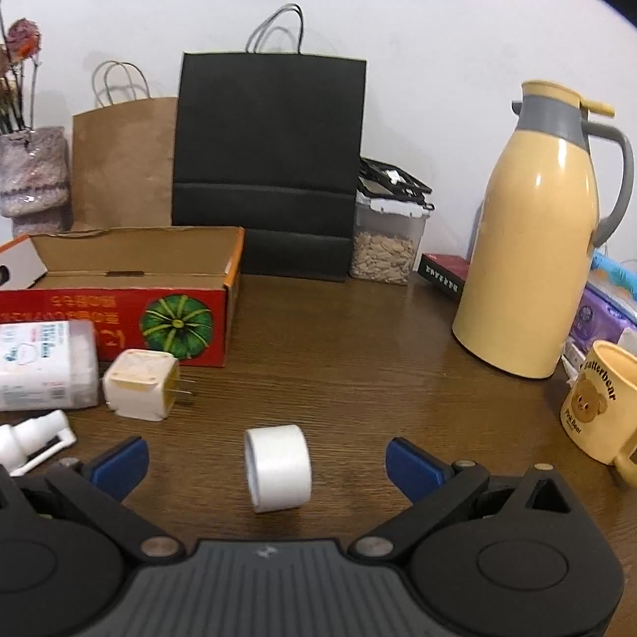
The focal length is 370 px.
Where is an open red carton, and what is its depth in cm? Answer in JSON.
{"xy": [86, 313], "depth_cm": 26.9}
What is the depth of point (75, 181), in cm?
51.6
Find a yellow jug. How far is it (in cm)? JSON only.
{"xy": [532, 244], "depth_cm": 26.6}
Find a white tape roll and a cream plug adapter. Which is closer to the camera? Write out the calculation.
White tape roll: pixel (278, 467), depth ≈ 16.5 cm
Cream plug adapter: pixel (142, 384), depth ≈ 22.5 cm
Comparison: 16.5 < 22.5
Closer to the camera: white tape roll
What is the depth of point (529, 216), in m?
0.26
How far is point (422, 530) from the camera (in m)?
0.06
